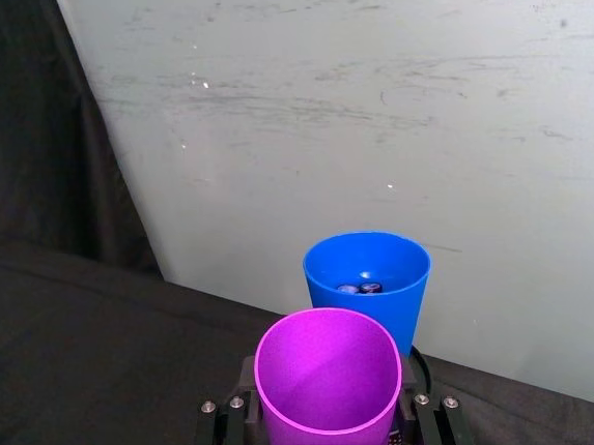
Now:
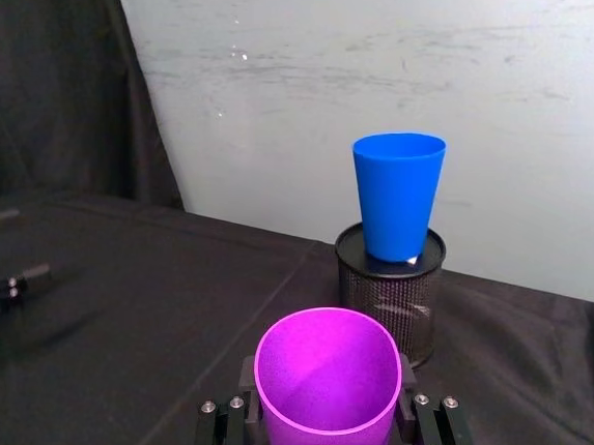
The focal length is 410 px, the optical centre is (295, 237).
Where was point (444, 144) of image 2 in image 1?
[428, 265]
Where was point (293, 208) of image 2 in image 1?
[268, 247]
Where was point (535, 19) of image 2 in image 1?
[531, 48]
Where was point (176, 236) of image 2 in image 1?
[121, 311]
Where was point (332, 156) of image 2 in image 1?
[307, 194]
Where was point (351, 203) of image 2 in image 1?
hidden
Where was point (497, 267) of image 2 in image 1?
[493, 316]
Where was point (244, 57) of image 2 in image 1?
[205, 85]
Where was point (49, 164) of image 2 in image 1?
out of view
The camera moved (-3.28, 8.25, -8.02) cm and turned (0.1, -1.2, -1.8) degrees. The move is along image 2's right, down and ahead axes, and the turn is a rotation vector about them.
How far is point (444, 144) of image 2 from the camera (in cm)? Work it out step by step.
In image 1: (428, 265)
Lens distortion: small
Without the rotation = (428, 265) rotated by (-0.1, 1.2, 1.8) degrees = (437, 270)
Shift in y = 270 − 144 = 126 px
Pixels from centre = 270 − 237 = 33 px
Depth = (focal length × move down − pixels from centre × move ahead) ÷ shift = (410 × 8.25 − 33 × (-8.02)) ÷ 126 = (3382.5 − (-264.66)) ÷ 126 = 3647.16 ÷ 126 = 28.9 cm
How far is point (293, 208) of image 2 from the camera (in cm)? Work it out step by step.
In image 1: (268, 247)
Lens distortion: small
Without the rotation = (268, 247) rotated by (-0.1, 1.2, 1.8) degrees = (276, 247)
Shift in y = 247 − 208 = 39 px
Pixels from centre = 247 − 237 = 10 px
Depth = (focal length × move down − pixels from centre × move ahead) ÷ shift = (410 × 8.25 − 10 × (-8.02)) ÷ 39 = (3382.5 − (-80.2)) ÷ 39 = 3462.7 ÷ 39 = 88.8 cm
